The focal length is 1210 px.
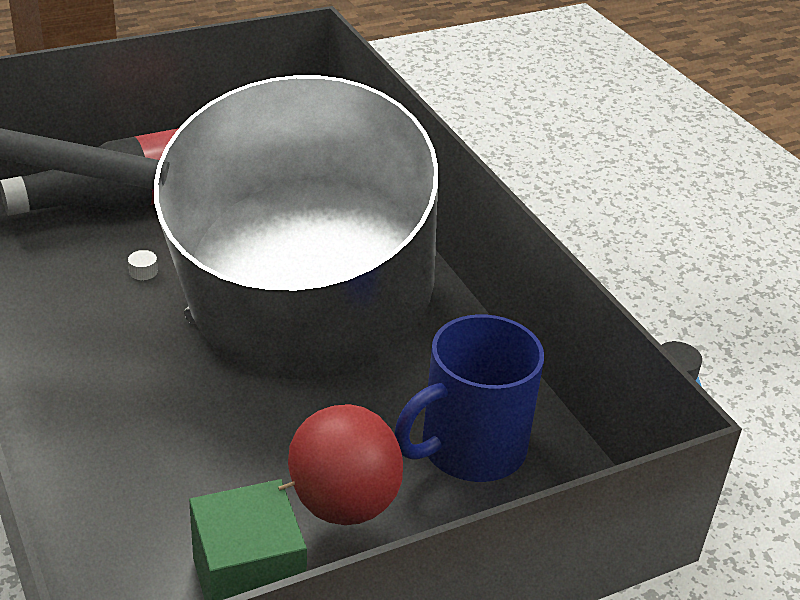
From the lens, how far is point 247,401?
2.863 ft

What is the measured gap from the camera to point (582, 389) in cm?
86.2

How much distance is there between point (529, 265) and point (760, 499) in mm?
230

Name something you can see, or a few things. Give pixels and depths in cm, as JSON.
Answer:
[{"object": "block", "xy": [245, 539], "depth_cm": 70.1}, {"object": "cap", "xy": [142, 265], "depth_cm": 96.8}]

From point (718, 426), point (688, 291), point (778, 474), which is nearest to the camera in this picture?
point (718, 426)

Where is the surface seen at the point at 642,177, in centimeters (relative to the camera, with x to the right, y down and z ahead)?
(23.0, -11.6, 114.9)

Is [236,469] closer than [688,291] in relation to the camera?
Yes

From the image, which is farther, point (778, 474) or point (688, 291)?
point (688, 291)

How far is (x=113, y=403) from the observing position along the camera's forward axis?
0.863m

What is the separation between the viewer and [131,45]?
1051 mm

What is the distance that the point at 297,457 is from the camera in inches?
28.55

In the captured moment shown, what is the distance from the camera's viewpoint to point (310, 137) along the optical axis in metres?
0.957

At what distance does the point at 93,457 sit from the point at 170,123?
39.9cm

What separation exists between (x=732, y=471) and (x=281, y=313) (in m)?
0.335

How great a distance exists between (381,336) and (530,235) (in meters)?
0.130

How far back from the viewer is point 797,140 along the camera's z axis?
282.6cm

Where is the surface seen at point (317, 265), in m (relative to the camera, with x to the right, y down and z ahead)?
(-0.064, -0.027, 0.944)

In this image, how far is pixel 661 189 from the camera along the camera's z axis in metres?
1.134
